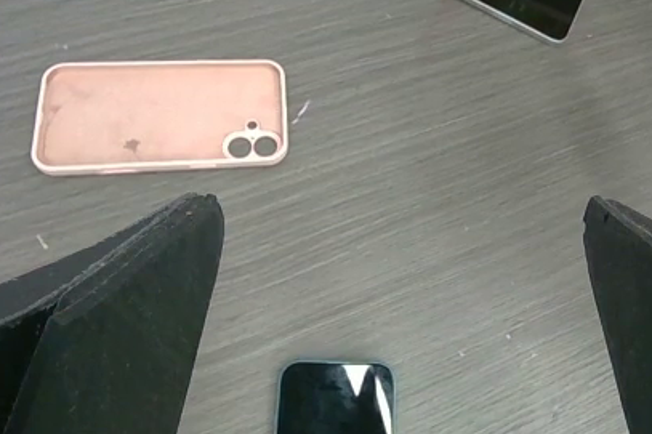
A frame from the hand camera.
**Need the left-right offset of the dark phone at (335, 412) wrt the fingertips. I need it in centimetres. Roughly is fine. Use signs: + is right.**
-4

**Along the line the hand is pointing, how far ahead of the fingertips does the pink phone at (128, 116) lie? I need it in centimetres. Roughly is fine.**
21

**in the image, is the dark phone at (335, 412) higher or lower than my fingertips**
lower

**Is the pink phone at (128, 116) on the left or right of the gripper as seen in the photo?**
left

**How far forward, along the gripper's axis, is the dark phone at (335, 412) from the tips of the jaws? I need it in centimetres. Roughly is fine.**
3

